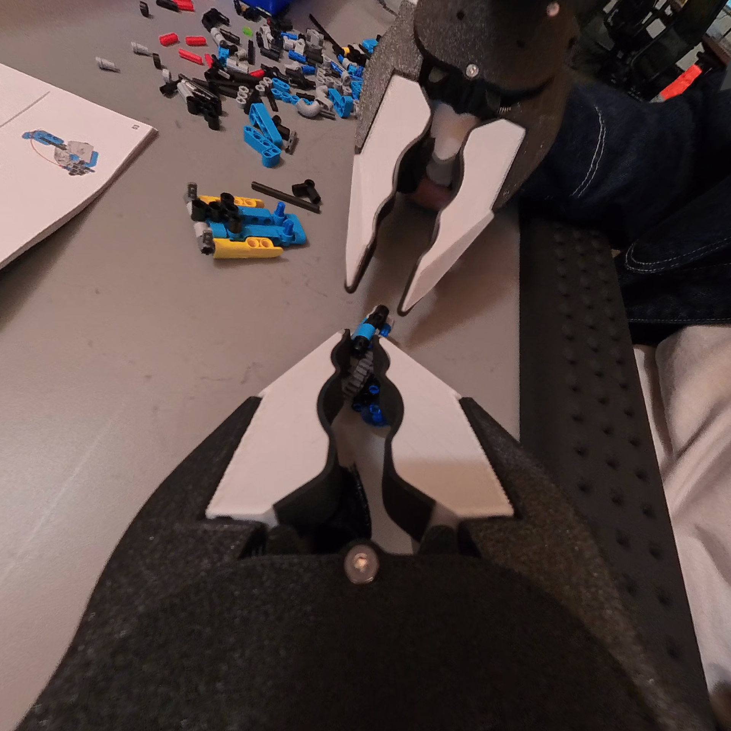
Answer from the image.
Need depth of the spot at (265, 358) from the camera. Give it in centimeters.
16.6
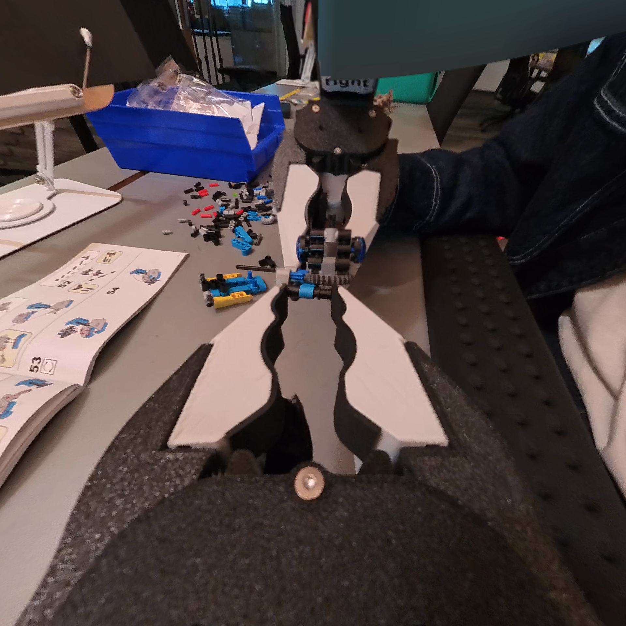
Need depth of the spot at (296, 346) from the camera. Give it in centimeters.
24.3
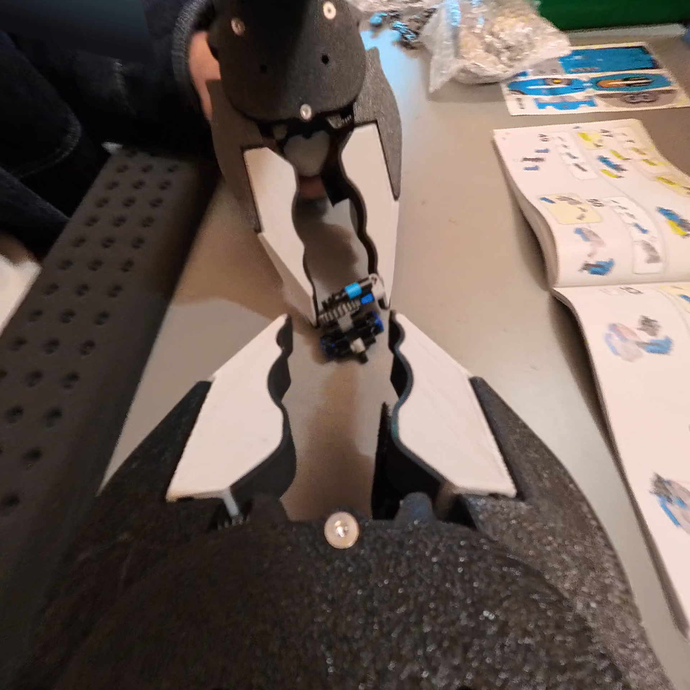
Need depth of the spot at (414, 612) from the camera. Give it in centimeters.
4.2
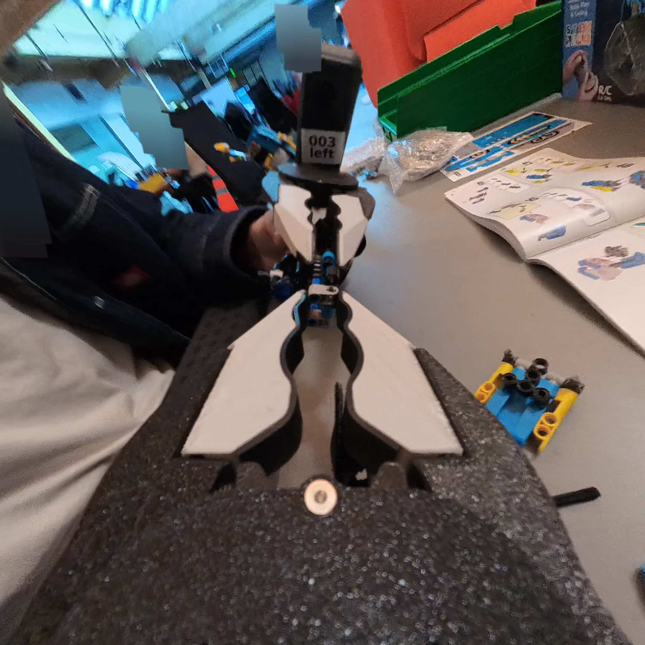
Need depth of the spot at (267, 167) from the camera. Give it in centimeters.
49.9
